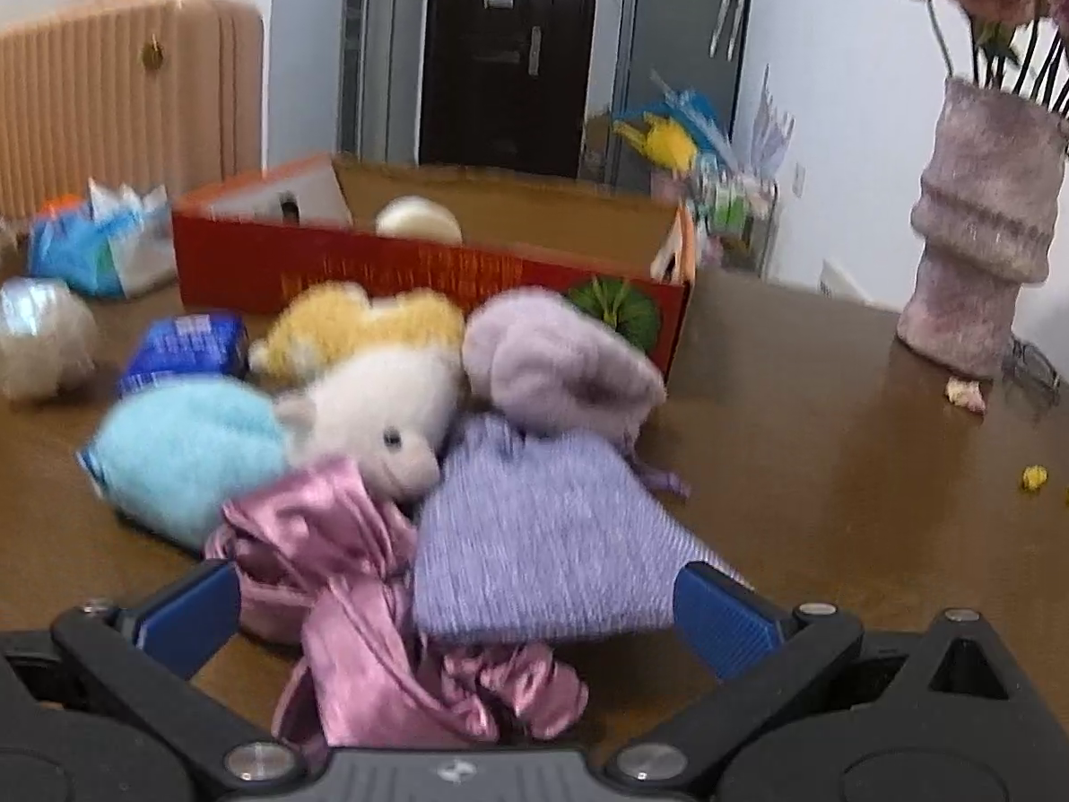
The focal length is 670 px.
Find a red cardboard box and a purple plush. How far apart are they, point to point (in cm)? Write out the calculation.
Red cardboard box: at (604, 232), depth ≈ 54.5 cm
Purple plush: at (539, 358), depth ≈ 25.3 cm
Difference in the image plane ≈ 16.0 cm
Depth difference = 54.5 − 25.3 = 29.2 cm
Distance = √(difference in the image plane² + depth difference²) = √(16.0² + 29.2²) = 33.3 cm
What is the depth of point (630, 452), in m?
0.300
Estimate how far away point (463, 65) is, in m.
4.340
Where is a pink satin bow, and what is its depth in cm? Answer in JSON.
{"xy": [320, 556], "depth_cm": 18.3}
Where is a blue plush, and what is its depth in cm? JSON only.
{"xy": [180, 448], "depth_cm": 23.2}
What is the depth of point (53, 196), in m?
0.572
